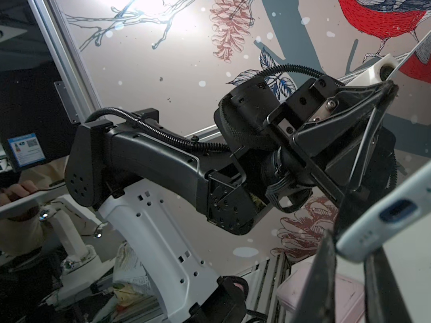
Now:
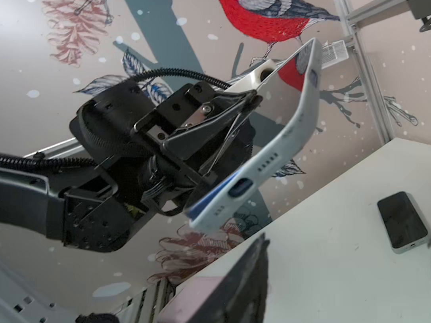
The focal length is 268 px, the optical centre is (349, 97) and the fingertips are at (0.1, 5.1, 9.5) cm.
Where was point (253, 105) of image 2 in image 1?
[390, 97]
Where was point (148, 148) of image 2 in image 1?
[277, 141]
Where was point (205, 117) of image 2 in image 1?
[331, 112]
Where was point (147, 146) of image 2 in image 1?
[276, 139]
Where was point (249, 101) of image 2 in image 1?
[386, 92]
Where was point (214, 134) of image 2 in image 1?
[343, 132]
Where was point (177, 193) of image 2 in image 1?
[295, 190]
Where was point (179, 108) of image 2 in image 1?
[306, 103]
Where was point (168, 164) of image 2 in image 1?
[294, 159]
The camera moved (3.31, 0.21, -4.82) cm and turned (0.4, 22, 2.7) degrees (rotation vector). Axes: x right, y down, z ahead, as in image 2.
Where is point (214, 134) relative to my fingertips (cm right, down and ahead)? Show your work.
Match in image 1: (343, 132)
Lens distortion: small, but non-square pixels can throw off triangulation
Estimated depth ≈ 21.1 cm
Right of the camera = (x - centre x) * depth / focal length = (214 - 349) * 21.1 / 268 = -10.6 cm
Down from the camera = (y - centre y) * depth / focal length = (134 - 97) * 21.1 / 268 = 2.9 cm
From the fingertips = (right, down, depth) - fingertips = (-10.6, 2.9, 21.1) - (0.1, 5.1, 9.5) = (-10.7, -2.2, 11.6) cm
Between the fingers? no
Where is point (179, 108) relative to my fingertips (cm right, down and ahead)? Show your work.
Match in image 1: (306, 103)
Lens distortion: small
Corrected for the turn = (306, 103) rotated by (-0.4, -22, -2.7) degrees = (188, 111)
Parallax in x = 188 - 179 = 9 px, too small to triangulate
Estimated depth ≈ 24.4 cm
Right of the camera = (x - centre x) * depth / focal length = (179 - 349) * 24.4 / 268 = -15.5 cm
Down from the camera = (y - centre y) * depth / focal length = (108 - 97) * 24.4 / 268 = 1.0 cm
From the fingertips = (right, down, depth) - fingertips = (-15.5, 1.0, 24.4) - (0.1, 5.1, 9.5) = (-15.6, -4.1, 14.9) cm
Between the fingers? no
